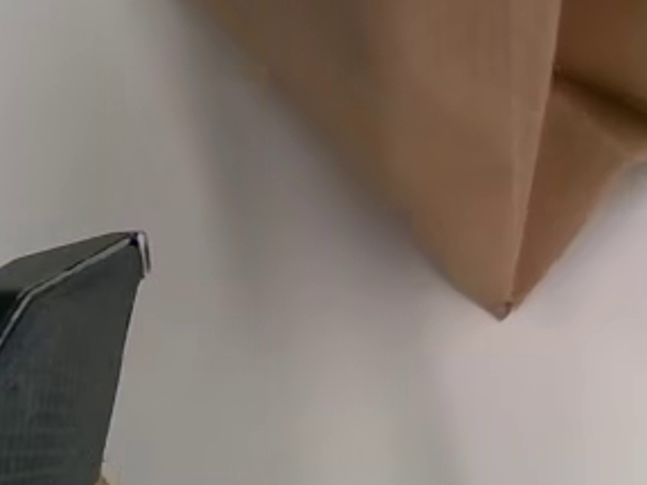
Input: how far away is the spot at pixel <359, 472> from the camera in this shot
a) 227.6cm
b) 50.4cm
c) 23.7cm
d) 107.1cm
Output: c) 23.7cm
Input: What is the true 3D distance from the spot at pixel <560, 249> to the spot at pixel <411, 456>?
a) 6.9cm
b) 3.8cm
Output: a) 6.9cm
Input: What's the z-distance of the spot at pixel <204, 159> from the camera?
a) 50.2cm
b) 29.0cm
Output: b) 29.0cm
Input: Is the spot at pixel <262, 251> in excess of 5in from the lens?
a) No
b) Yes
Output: b) Yes
